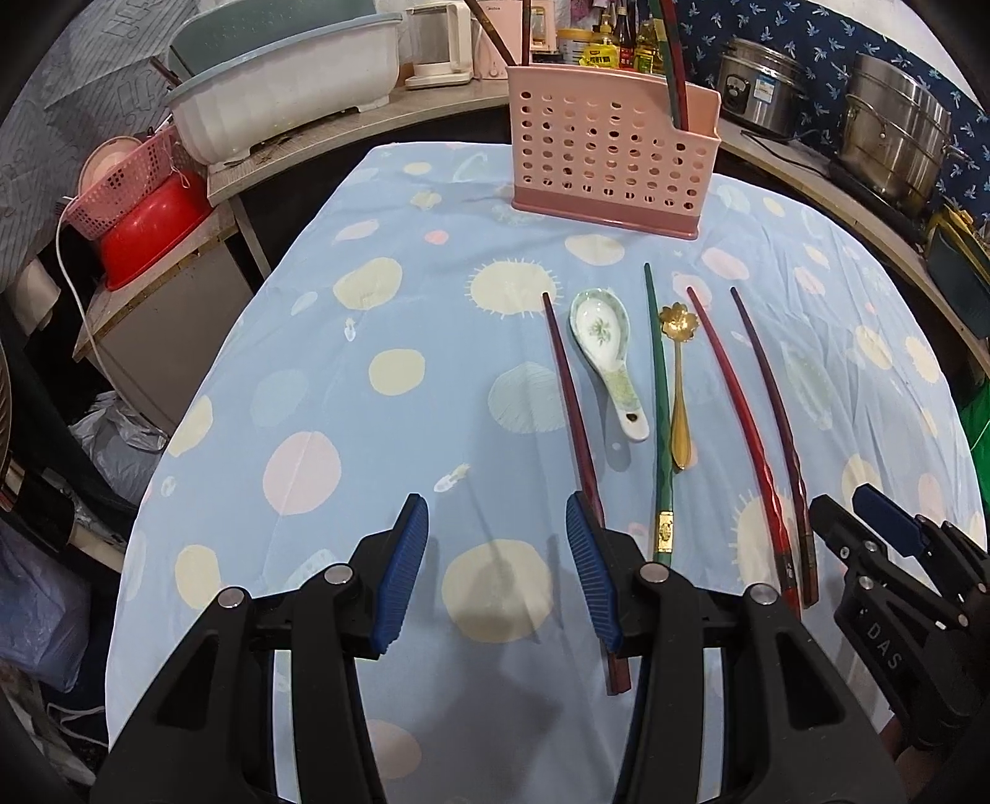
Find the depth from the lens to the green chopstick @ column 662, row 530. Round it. 16 centimetres.
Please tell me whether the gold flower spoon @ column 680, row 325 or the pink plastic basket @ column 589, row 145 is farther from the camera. The pink plastic basket.
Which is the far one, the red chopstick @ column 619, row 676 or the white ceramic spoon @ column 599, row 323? The white ceramic spoon.
